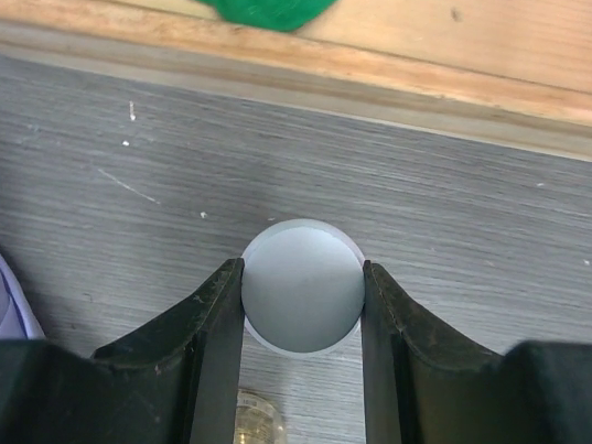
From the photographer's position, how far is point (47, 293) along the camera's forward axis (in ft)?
0.72

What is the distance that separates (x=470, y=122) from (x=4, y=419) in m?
0.23

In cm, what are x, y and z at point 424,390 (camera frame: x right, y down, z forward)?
(1.9, 2.4, 6.1)

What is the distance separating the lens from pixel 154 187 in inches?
9.01

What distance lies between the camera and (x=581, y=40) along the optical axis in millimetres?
252

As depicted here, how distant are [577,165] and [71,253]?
28.9cm

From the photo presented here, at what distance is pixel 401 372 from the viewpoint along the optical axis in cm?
7.4

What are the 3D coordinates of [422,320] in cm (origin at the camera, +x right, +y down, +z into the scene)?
(2.8, 2.2, 9.4)

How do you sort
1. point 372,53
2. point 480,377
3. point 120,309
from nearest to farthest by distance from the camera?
point 480,377, point 372,53, point 120,309

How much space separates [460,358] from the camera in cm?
7.0

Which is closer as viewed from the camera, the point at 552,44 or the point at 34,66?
the point at 34,66

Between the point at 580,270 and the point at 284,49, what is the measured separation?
0.21 meters

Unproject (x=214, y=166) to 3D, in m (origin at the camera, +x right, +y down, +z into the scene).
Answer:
(-0.043, -0.029, 0.232)

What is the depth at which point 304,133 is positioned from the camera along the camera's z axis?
0.782 feet

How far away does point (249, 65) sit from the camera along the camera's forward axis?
0.20m

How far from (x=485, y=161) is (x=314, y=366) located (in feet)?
0.50

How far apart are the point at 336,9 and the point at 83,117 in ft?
0.49

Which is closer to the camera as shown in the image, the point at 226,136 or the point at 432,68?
the point at 432,68

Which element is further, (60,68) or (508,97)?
(60,68)

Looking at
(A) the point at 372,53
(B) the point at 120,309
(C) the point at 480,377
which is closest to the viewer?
(C) the point at 480,377

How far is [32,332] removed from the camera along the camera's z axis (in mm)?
198

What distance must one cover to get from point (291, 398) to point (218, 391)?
0.15 m

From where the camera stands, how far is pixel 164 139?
231 mm
